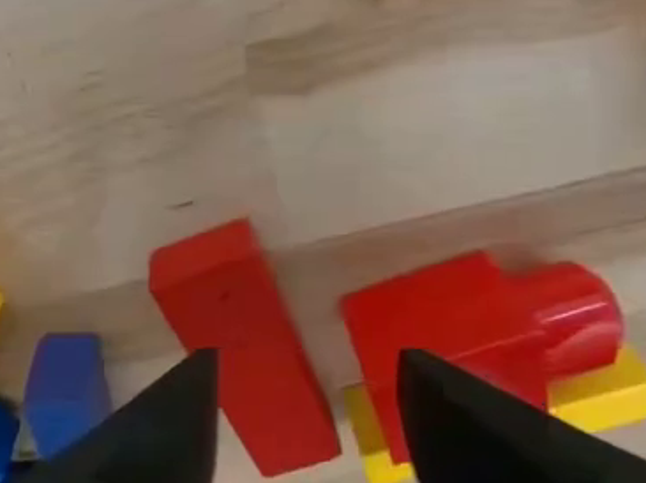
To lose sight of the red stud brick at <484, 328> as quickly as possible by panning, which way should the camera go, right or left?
left
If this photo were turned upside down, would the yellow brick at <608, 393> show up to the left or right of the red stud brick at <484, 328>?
left
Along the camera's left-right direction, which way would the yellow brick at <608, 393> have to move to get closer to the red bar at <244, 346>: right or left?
left
